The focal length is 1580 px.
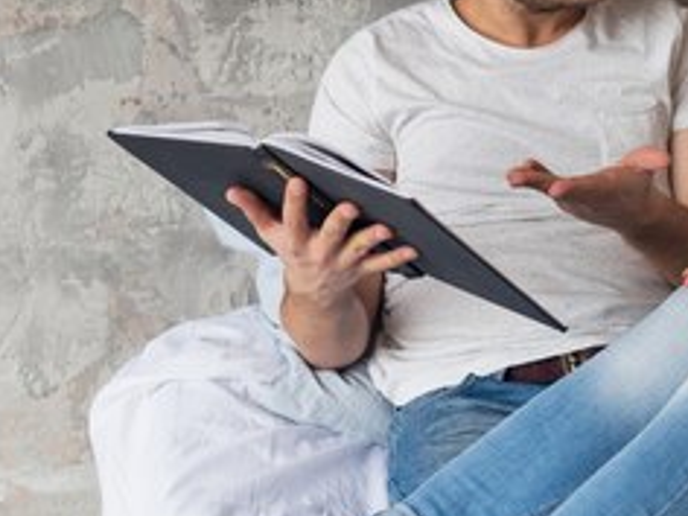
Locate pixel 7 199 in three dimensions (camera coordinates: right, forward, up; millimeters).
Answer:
(-457, 2226, 80)

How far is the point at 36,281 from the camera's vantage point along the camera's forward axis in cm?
227

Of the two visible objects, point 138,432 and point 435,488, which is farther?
point 138,432

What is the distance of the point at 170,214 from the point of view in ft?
7.40

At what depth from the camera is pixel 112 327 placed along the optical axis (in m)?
2.32

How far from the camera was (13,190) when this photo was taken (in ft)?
7.29

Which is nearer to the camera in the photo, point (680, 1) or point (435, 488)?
point (435, 488)

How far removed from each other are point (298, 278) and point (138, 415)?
1.22 ft

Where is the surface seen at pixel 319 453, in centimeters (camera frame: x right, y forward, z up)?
(-3, 184, -23)

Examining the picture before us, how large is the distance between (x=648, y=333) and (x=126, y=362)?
929 millimetres

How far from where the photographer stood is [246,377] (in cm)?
194

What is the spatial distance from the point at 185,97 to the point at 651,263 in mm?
709

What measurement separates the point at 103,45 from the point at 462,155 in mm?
538

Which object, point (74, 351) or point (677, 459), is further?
point (74, 351)

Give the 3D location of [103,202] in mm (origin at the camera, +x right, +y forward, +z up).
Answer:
(-331, 2240, 77)

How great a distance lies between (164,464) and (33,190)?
55 cm

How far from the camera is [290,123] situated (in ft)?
7.26

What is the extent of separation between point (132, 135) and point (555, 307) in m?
0.59

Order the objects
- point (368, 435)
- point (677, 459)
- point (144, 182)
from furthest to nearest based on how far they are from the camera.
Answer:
point (144, 182)
point (368, 435)
point (677, 459)

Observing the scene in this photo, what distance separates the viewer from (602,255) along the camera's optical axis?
1.90 metres

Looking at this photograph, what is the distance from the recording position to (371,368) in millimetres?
1911

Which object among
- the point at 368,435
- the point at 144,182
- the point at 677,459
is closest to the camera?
the point at 677,459

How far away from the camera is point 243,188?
1.60 meters
